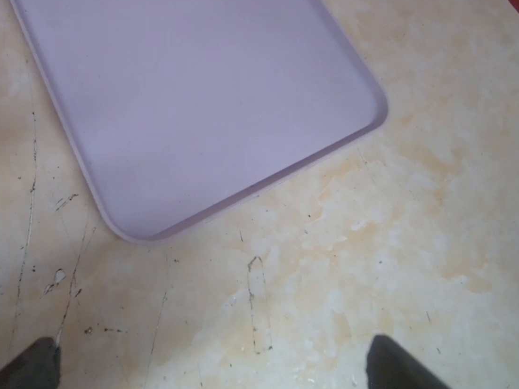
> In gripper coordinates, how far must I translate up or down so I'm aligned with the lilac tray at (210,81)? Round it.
3 cm up.
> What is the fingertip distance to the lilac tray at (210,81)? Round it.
21 cm.
